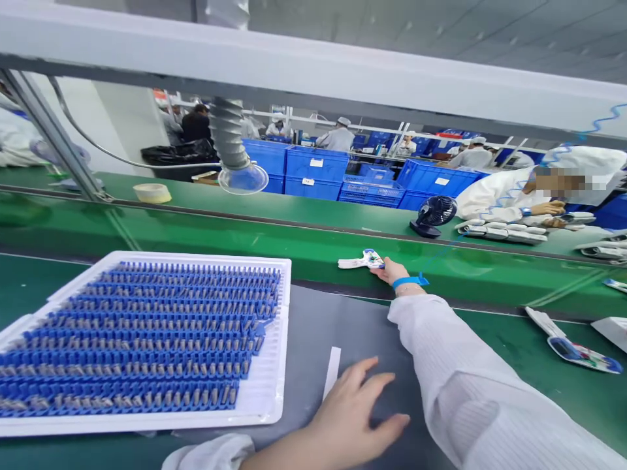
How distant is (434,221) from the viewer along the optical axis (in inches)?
31.20

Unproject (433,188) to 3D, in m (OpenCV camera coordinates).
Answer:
(1.168, -0.606, 1.999)

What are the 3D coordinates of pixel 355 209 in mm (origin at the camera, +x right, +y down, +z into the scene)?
(219, -174, 1071)

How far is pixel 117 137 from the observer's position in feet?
5.349

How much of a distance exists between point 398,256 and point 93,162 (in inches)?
79.48

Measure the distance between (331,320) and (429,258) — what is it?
126.1 cm

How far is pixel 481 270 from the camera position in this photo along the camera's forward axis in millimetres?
1245

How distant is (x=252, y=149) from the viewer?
1.861 metres

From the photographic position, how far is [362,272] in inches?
22.16

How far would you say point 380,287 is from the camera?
0.508m

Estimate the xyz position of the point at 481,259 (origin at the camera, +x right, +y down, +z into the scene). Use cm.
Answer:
(107.7, 21.2, 130.6)

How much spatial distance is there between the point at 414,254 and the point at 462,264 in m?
0.602

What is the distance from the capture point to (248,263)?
0.461 meters

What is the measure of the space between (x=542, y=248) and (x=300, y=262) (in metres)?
1.156

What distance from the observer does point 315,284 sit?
1.624ft

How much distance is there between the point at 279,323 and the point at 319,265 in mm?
255

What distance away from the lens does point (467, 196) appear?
3.764ft
